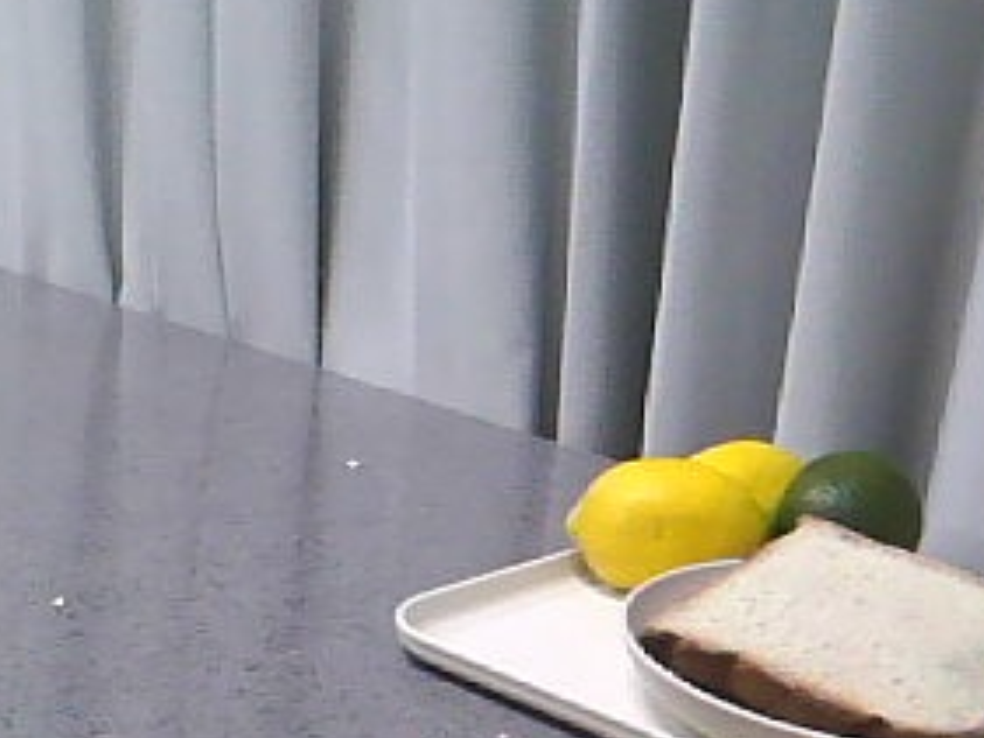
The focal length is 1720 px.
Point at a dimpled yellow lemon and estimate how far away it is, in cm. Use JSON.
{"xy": [653, 515], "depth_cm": 75.6}
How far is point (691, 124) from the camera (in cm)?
95.3
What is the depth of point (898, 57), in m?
0.86
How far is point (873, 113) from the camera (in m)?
0.87
